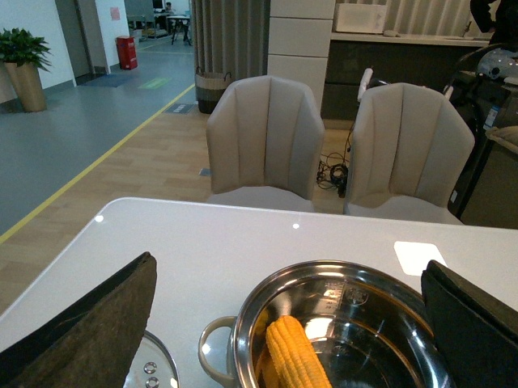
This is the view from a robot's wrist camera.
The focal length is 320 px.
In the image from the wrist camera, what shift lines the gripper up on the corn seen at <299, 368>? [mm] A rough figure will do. 34 right, 244 down
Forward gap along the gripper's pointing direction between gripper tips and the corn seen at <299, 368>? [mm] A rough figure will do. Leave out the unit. 120
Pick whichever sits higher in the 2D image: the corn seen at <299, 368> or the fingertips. the fingertips
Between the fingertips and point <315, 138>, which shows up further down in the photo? the fingertips
